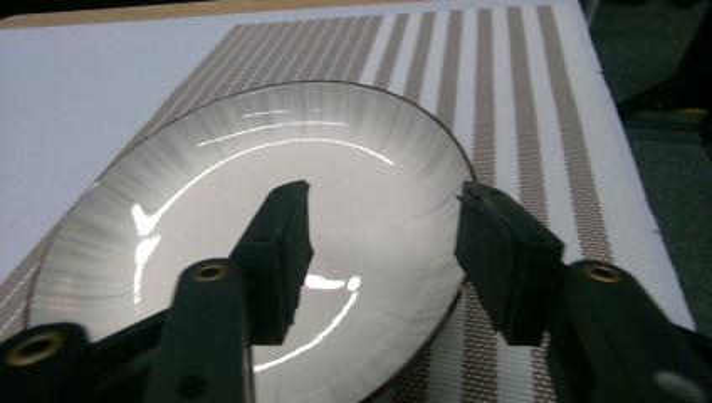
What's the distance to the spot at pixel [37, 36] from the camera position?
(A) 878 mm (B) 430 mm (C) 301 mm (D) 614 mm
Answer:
(B)
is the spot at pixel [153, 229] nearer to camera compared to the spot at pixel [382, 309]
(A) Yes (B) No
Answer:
(B)
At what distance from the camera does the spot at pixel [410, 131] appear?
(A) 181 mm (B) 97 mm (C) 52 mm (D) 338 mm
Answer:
(A)
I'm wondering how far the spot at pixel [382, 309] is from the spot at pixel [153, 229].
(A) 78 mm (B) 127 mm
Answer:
(B)
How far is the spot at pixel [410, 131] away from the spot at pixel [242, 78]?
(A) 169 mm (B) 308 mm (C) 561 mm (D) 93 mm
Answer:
(A)
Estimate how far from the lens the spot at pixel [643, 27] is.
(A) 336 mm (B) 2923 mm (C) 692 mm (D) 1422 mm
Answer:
(D)
